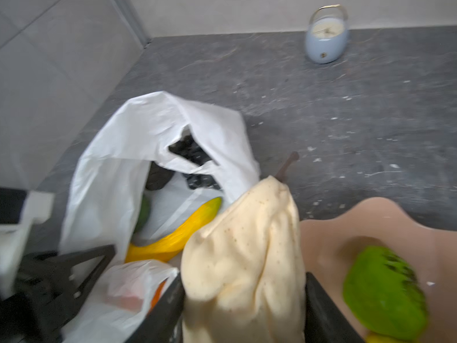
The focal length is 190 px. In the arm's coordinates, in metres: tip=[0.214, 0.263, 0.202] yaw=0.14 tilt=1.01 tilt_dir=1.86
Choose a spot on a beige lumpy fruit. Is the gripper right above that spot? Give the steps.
Beige lumpy fruit: pixel (243, 236)
Spot straight below the gripper: (245, 280)
Gap right in the image ~ 0.004 m
Gap up in the image ~ 0.015 m
Image right, in the arm's axes = (cos(yaw), sin(yaw)) = (cos(0.14), sin(0.14)) = (0.990, 0.140)
Image up, in the arm's axes = (-sin(yaw), cos(yaw)) = (-0.140, 0.990)
Move = gap right * image right + gap up * image up = 0.004 * (0.990, 0.140) + 0.015 * (-0.140, 0.990) = (0.002, 0.015) m
Goal = tip + move = (0.214, 0.263) + (0.002, 0.015) = (0.216, 0.278) m
Length of the move = sqrt(0.002**2 + 0.015**2) = 0.015 m
Lined up (within 0.02 m)? 0.015 < 0.02, so yes
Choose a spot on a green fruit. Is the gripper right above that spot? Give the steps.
Green fruit: pixel (384, 290)
Spot straight below the gripper: (245, 280)
Gap right in the image ~ 0.099 m
Gap up in the image ~ -0.005 m
Image right, in the arm's axes = (cos(yaw), sin(yaw)) = (cos(0.14), sin(0.14)) = (0.990, 0.140)
Image up, in the arm's axes = (-sin(yaw), cos(yaw)) = (-0.140, 0.990)
Move = gap right * image right + gap up * image up = 0.099 * (0.990, 0.140) + (-0.005) * (-0.140, 0.990) = (0.099, 0.009) m
Goal = tip + move = (0.214, 0.263) + (0.099, 0.009) = (0.313, 0.272) m
Length of the move = sqrt(0.099**2 + 0.009**2) = 0.099 m
Lined up (within 0.02 m)? 0.099 >= 0.02, so no
